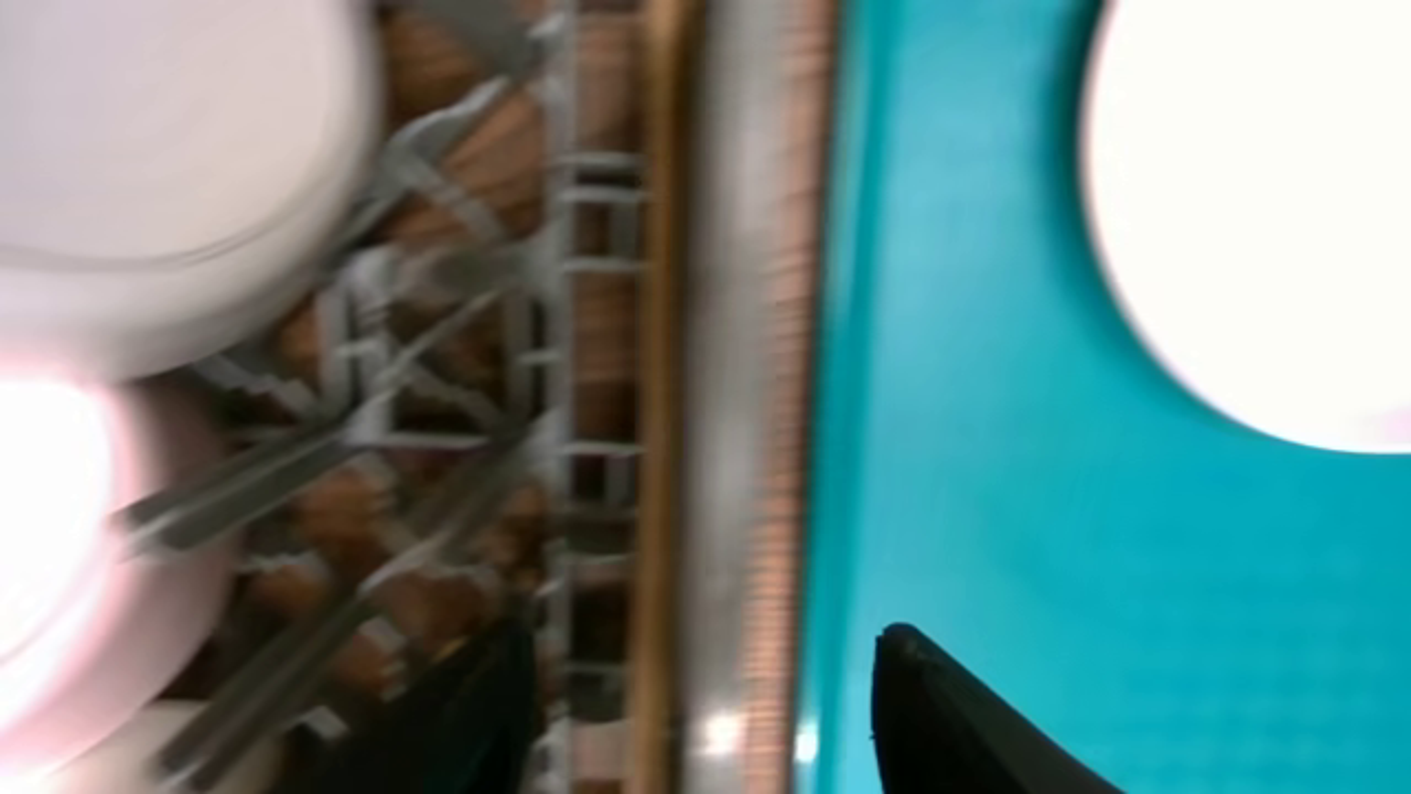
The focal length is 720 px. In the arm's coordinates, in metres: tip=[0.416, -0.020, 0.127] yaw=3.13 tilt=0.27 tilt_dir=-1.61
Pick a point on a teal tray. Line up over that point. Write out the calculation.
Teal tray: at (1143, 559)
Going straight down, the gripper lands at: (700, 435)
Offset right in the image: about 0.146 m
Offset up in the image: about -0.043 m
Image right, in the arm's axes = (cos(yaw), sin(yaw)) = (cos(3.13), sin(3.13)) = (-1.000, 0.012)
Image up, in the arm's axes = (-sin(yaw), cos(yaw)) = (-0.012, -1.000)
Move = offset right * image right + offset up * image up = 0.146 * (-1.000, 0.012) + (-0.043) * (-0.012, -1.000) = (-0.145, 0.045) m
Target = tip + move = (0.416, -0.020) + (-0.145, 0.045) = (0.271, 0.025) m
Length of the move = sqrt((-0.145)^2 + 0.045^2) = 0.152 m
Already lined up (within 0.02 m)? 0.152 >= 0.02, so no
